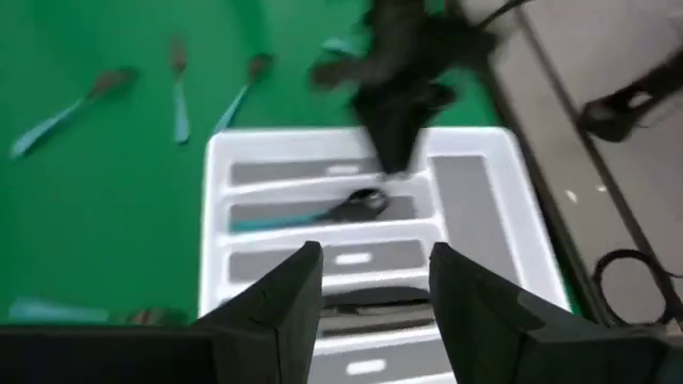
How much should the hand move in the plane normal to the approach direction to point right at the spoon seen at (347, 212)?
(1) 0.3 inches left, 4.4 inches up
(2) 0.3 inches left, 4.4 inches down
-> (2)
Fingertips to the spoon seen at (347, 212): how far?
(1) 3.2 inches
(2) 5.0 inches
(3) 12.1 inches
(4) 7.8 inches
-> (3)
